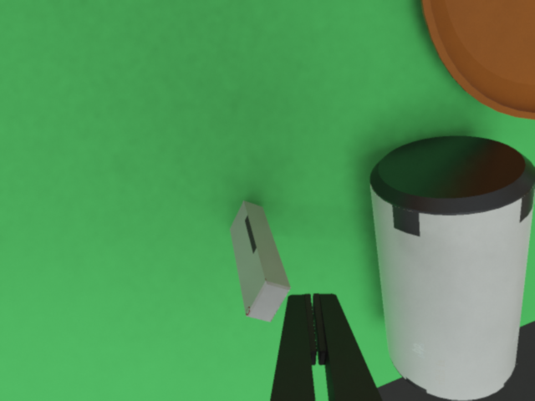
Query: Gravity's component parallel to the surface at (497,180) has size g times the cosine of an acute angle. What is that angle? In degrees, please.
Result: 0°
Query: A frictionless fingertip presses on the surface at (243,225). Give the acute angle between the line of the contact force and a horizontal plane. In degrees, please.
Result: 0°
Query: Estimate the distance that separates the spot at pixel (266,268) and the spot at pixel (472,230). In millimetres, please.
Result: 80 mm
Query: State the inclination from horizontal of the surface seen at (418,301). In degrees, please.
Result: 53°
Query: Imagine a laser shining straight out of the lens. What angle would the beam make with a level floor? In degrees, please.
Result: 61°
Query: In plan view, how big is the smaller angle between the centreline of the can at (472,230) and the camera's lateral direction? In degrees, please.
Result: 78°
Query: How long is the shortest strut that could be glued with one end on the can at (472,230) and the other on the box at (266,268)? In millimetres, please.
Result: 48 mm
